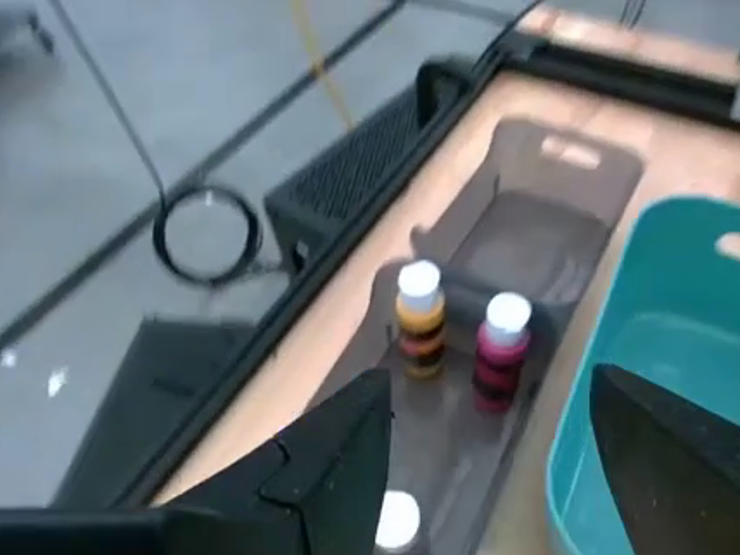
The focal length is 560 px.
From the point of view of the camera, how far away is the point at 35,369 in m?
1.51

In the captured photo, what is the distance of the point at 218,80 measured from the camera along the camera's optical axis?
91.46 inches

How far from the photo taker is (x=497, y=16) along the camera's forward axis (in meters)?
2.49

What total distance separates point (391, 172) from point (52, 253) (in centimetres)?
154.9

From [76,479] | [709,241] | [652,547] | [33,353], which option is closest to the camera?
[652,547]

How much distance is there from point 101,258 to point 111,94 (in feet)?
2.98

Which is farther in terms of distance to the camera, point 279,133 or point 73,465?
point 279,133

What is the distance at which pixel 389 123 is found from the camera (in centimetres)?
108.5

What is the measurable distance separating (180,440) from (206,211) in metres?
1.48

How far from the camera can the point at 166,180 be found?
1.95 m

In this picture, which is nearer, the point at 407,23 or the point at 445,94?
the point at 445,94

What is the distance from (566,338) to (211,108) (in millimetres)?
2040

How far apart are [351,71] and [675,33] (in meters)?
1.39

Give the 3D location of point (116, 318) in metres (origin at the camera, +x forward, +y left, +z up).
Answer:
(1.590, 0.675, -0.113)

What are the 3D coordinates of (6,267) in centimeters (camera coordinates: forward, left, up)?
(176.2, 105.6, 2.9)

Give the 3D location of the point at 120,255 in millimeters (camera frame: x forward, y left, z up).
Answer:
(1747, 730, 66)

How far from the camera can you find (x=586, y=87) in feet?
2.15

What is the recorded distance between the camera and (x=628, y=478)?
0.08m

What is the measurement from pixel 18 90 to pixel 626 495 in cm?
282.1

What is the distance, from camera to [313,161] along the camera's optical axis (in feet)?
3.40

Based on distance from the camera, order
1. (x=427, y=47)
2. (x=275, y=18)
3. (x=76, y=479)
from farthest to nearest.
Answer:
(x=275, y=18) → (x=427, y=47) → (x=76, y=479)

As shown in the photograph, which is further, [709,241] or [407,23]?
[407,23]

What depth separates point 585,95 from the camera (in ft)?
2.14
